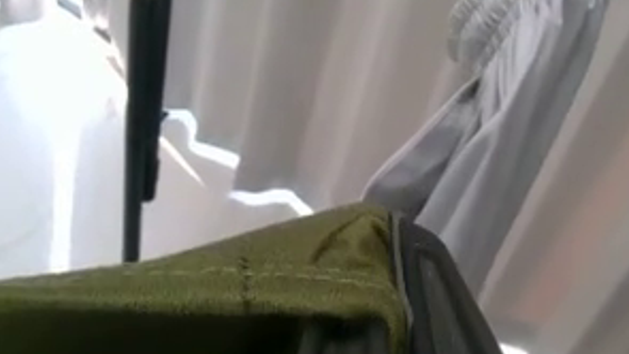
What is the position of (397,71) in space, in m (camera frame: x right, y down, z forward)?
(0.159, -0.200, 1.359)

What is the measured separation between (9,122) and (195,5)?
539 millimetres

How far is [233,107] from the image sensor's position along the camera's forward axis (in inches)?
66.57

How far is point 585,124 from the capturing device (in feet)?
3.752

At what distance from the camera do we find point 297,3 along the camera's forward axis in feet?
4.744

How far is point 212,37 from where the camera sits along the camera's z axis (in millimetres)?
1652

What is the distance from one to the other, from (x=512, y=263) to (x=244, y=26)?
2.534 ft

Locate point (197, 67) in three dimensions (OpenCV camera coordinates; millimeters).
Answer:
(-286, -264, 1731)

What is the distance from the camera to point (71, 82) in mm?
1885

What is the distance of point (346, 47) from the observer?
142.5 centimetres

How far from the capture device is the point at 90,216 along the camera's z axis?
1.529m

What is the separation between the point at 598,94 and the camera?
3.647 ft

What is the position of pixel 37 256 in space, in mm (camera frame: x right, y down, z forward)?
(-567, 164, 1409)

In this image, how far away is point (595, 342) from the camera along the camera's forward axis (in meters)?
1.233
